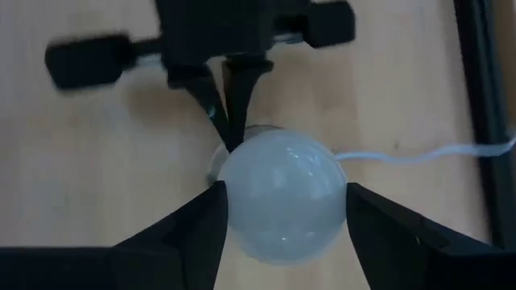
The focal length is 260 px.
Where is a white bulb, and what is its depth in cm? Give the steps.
Pixel: (282, 174)
Edges: (271, 130), (301, 261)
Apparent size = sqrt((301 - 271)^2 + (261 - 130)^2) = 134 px
Actual size ≈ 5.5 cm
Distance from the camera = focal length * actual size / apparent size = 260 * 5.5 / 134 = 10.7 cm
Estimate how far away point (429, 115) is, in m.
0.263
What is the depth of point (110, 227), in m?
0.222
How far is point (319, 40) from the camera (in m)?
0.165
